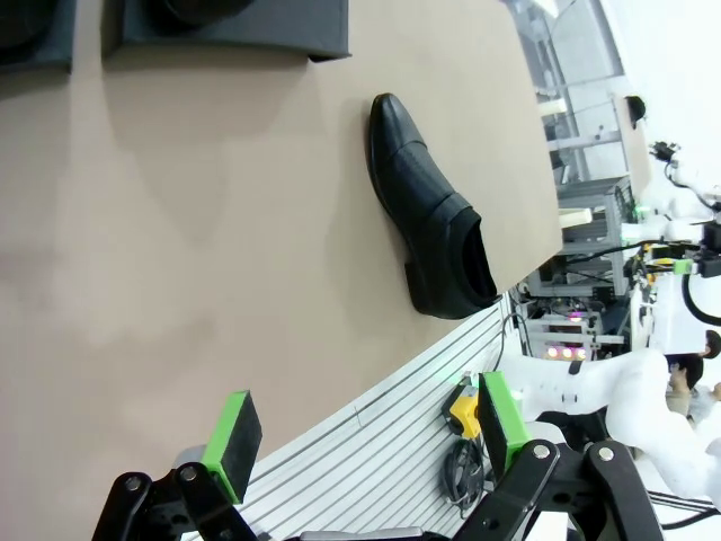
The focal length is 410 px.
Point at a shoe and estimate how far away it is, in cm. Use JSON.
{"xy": [452, 286], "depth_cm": 43.8}
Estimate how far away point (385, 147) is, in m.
0.435
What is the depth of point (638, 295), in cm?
214.3
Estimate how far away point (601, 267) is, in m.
2.305
